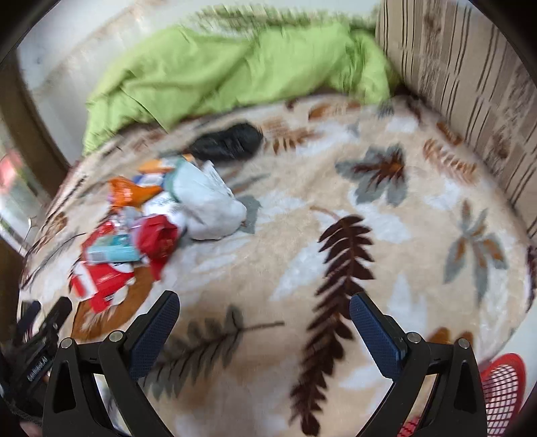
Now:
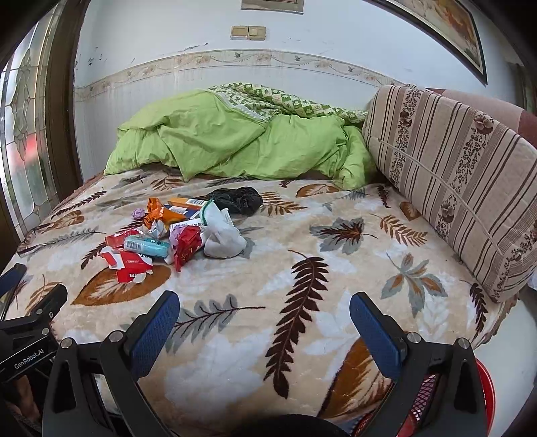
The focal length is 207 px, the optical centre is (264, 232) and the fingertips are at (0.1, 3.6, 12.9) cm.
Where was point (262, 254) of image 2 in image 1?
[273, 223]
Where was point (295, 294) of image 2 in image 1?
[328, 293]
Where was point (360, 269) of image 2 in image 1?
[414, 232]
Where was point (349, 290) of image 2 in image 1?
[404, 275]
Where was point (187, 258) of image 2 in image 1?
[169, 251]
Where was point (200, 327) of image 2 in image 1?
[199, 364]
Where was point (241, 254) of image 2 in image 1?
[242, 227]
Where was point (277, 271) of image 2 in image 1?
[297, 250]
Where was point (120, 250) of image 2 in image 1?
[88, 266]
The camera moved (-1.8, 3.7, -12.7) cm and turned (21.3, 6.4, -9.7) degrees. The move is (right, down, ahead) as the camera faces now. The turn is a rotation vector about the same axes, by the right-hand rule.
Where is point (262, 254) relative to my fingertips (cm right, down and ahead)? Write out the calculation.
Same point in image 1: (273, 223)
Lens distortion: small
Corrected for the turn = (273, 223) rotated by (-21.3, -6.4, 9.7) degrees = (244, 302)
Shift in y = 302 - 254 = 48 px
Pixels from centre = 302 - 232 = 70 px
Depth = (focal length * move down - pixels from centre * move ahead) / shift = (207 * 3.7 - 70 * (-12.7)) / 48 = (765.9 - (-889)) / 48 = 1654.9 / 48 = 34.5 cm
Right of the camera = (x - centre x) * depth / focal length = (262 - 264) * 34.5 / 207 = -0.3 cm
Down from the camera = (y - centre y) * depth / focal length = (254 - 232) * 34.5 / 207 = 3.7 cm
From the fingertips = (right, down, depth) - fingertips = (-0.3, 3.7, 34.5) - (0.1, 3.6, 12.9) = (-0.4, 0.1, 21.6) cm
Between the fingers? no
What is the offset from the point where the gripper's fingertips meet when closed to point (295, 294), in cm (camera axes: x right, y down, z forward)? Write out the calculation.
Same point in image 1: (328, 293)
Lens distortion: small
Corrected for the turn = (328, 293) rotated by (-21.3, -6.4, 9.7) degrees = (294, 399)
Shift in y = 399 - 294 = 105 px
Pixels from centre = 399 - 232 = 167 px
Depth = (focal length * move down - pixels from centre * move ahead) / shift = (207 * 3.7 - 167 * (-12.7)) / 105 = (765.9 - (-2120.9)) / 105 = 2886.8 / 105 = 27.5 cm
Right of the camera: about 4.3 cm
Down from the camera: about 8.7 cm
From the fingertips = (right, down, depth) - fingertips = (4.3, 8.7, 27.5) - (0.1, 3.6, 12.9) = (4.2, 5.1, 14.6) cm
Between the fingers? no
